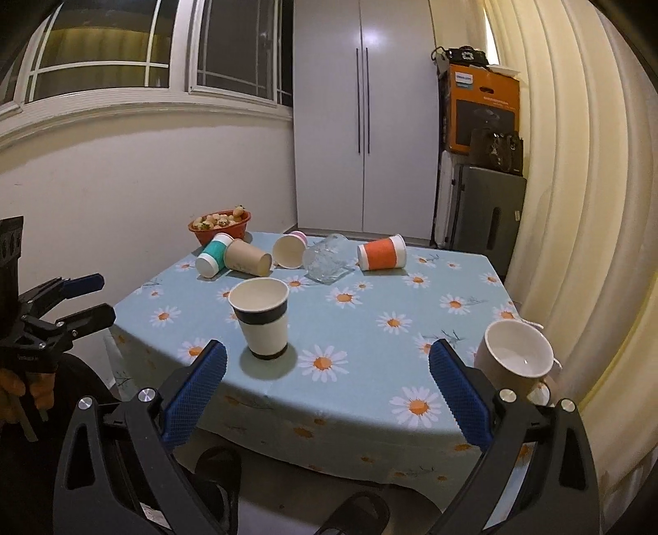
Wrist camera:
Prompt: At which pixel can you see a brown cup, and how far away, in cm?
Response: [248, 256], 49.4 centimetres

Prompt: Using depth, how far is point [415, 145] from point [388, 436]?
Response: Straight-line distance, point [415, 145] to point [388, 436]: 163.7 centimetres.

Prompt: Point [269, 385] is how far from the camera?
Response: From where the picture was taken, point [269, 385] is about 27.9 centimetres away.

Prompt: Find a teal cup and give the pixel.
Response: [212, 256]

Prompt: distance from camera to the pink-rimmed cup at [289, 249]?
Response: The pink-rimmed cup at [289, 249] appears at a camera distance of 53.1 centimetres.

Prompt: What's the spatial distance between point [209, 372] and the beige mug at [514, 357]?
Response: Taking depth into account, point [209, 372] and the beige mug at [514, 357] are 35.1 centimetres apart.

